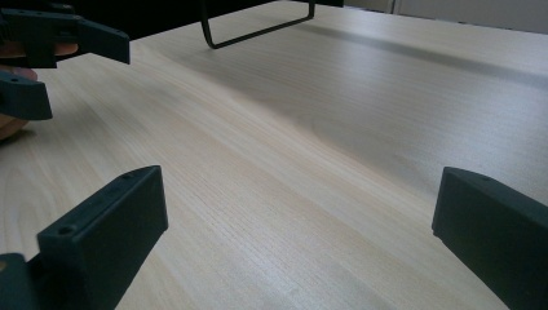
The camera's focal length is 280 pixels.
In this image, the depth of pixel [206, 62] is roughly 44.9 centimetres.
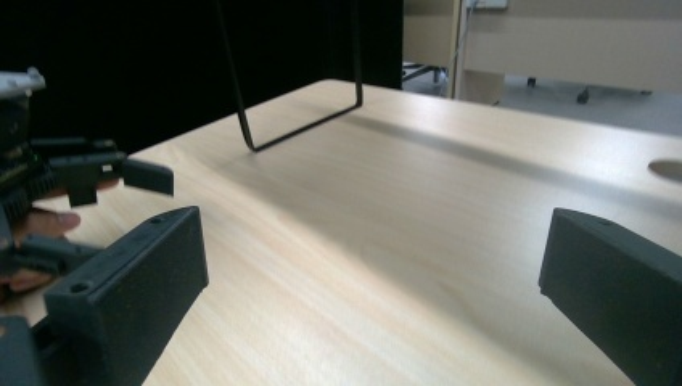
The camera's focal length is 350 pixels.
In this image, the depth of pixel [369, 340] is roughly 22.8 centimetres.
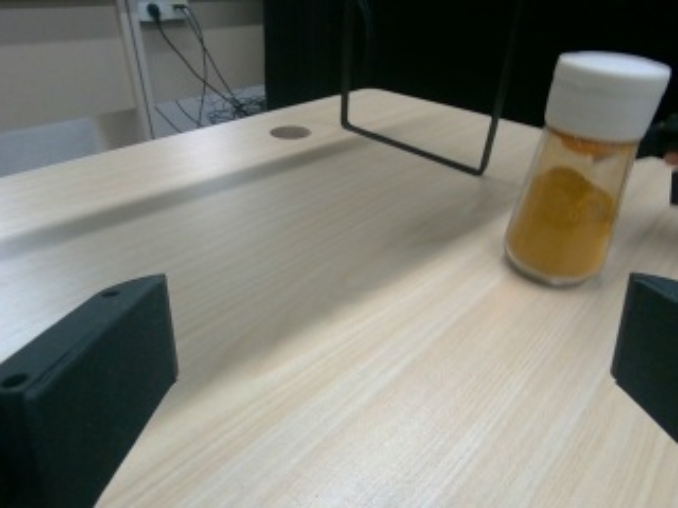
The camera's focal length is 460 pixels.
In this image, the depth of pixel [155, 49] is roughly 179.1 centimetres.
